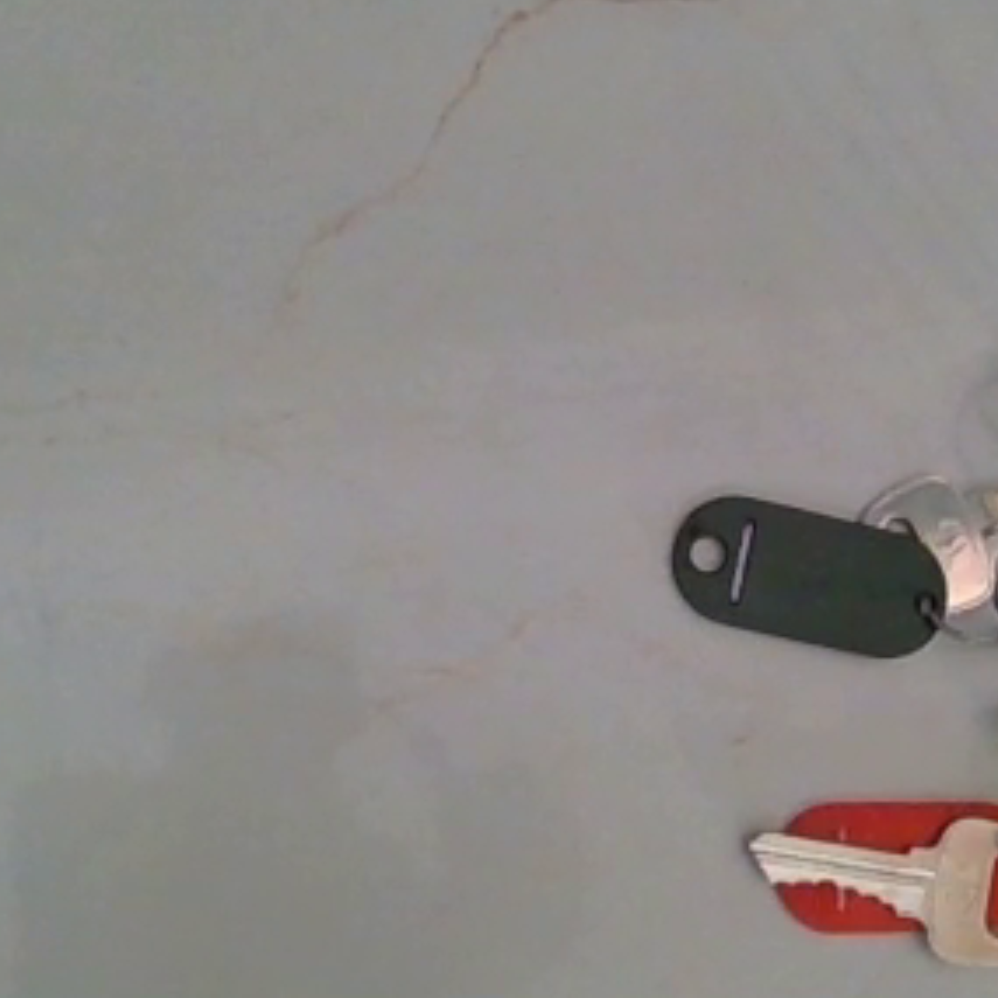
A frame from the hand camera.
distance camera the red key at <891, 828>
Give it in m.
about 0.238 metres
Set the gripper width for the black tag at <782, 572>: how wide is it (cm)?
about 2.2 centimetres
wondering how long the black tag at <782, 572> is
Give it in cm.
about 4.9 centimetres
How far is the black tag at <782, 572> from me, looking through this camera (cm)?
about 23.4 centimetres
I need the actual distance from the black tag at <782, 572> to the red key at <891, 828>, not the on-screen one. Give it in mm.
about 48 millimetres
